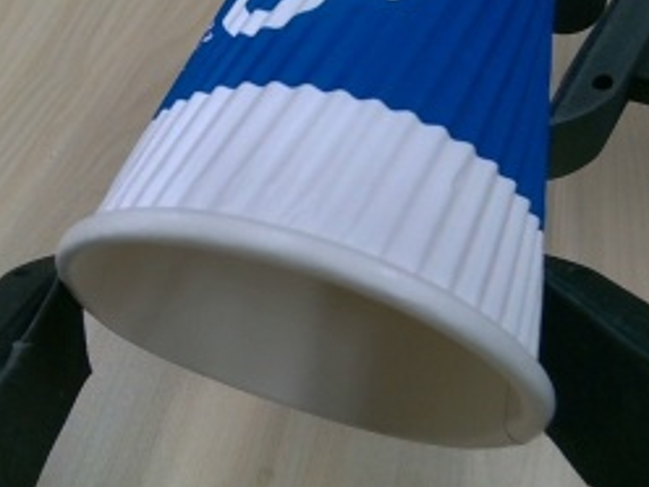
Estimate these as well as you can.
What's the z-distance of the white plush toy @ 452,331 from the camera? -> Not in frame
